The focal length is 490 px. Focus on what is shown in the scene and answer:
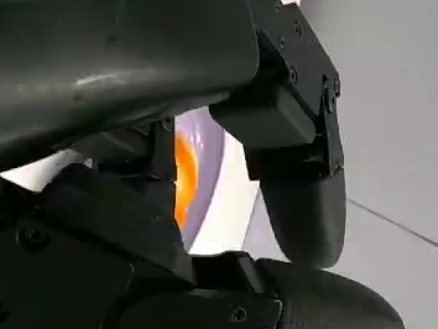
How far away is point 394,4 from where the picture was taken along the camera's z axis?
0.562 metres

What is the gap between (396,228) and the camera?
632 mm

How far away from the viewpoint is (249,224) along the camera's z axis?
74.3 cm

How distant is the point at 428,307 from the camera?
65.2 centimetres

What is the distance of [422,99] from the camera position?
0.580m

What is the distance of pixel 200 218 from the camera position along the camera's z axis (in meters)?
0.397

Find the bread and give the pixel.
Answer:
[183,185]

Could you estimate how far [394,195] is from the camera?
24.35 inches
